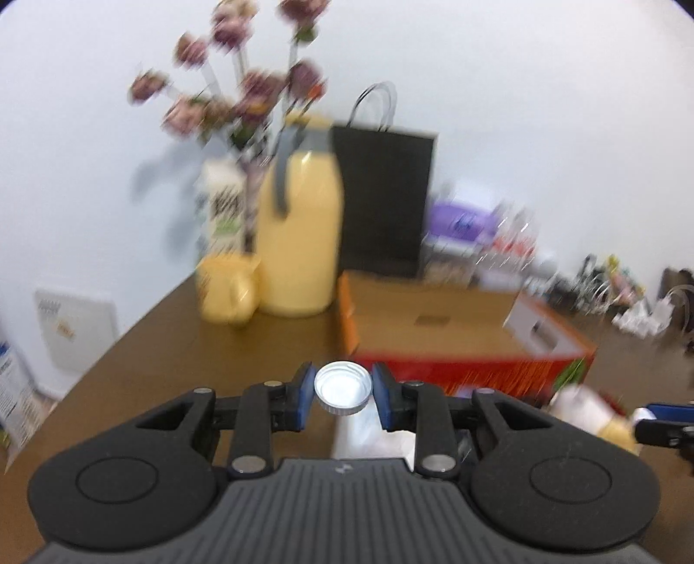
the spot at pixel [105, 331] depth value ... 81.1 cm
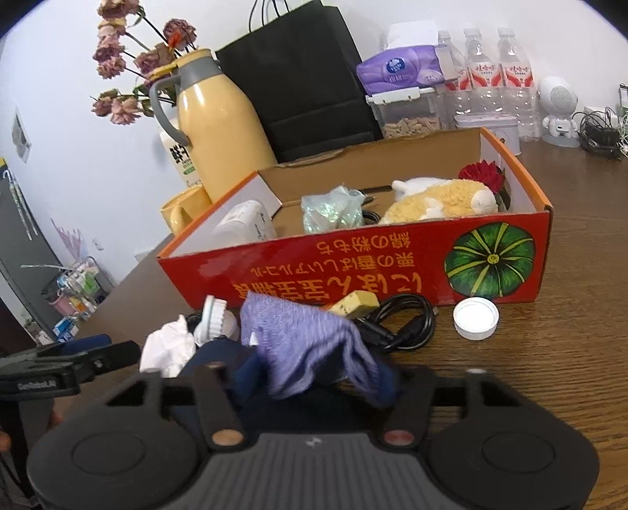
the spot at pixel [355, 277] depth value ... 19.7 cm
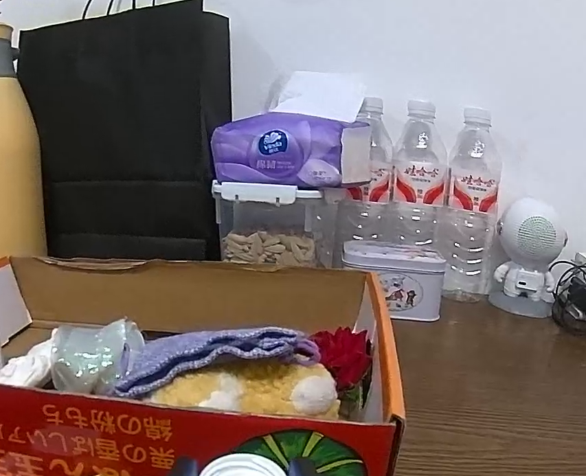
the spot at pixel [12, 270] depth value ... 42.3 cm
